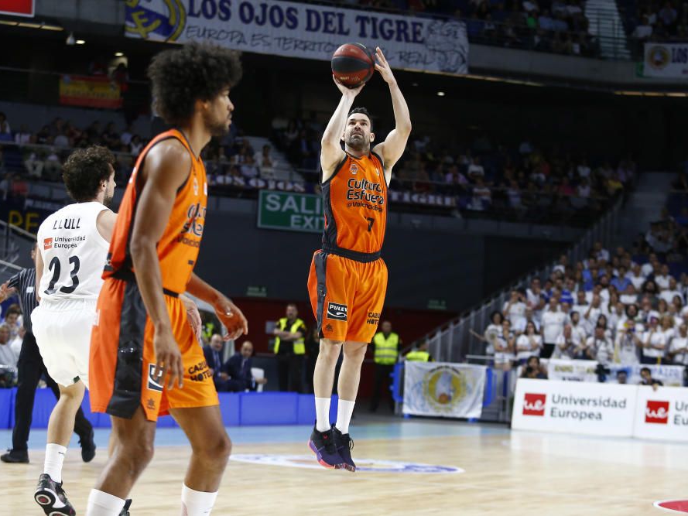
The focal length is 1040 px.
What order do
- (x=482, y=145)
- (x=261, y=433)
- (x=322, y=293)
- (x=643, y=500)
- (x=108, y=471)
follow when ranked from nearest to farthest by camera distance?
(x=108, y=471) < (x=322, y=293) < (x=643, y=500) < (x=261, y=433) < (x=482, y=145)

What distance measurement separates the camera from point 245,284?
25.2m

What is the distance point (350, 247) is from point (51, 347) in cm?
228

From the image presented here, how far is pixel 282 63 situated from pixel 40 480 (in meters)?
21.8

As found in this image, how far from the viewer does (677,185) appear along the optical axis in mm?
28223

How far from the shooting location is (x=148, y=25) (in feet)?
76.5

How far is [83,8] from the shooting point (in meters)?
23.1

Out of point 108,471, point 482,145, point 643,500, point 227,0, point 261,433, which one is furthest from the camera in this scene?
point 482,145

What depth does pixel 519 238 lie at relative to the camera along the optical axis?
2691cm

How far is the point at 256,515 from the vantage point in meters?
7.18

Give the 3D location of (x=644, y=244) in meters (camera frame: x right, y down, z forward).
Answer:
(7.30, -0.32, 25.46)

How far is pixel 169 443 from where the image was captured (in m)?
12.9

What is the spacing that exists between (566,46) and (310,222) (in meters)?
8.57

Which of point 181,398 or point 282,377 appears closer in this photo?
point 181,398

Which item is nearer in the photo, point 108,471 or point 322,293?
point 108,471

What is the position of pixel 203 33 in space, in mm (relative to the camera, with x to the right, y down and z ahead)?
(-3212, -5117, 23748)

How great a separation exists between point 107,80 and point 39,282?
832 inches

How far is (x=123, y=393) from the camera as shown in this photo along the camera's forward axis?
4.30m

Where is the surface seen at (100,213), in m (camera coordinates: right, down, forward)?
(-1.39, -0.25, 5.93)

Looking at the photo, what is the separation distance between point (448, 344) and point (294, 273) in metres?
4.54

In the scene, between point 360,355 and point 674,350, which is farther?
point 674,350

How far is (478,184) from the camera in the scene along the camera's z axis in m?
26.8

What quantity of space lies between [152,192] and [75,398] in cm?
292
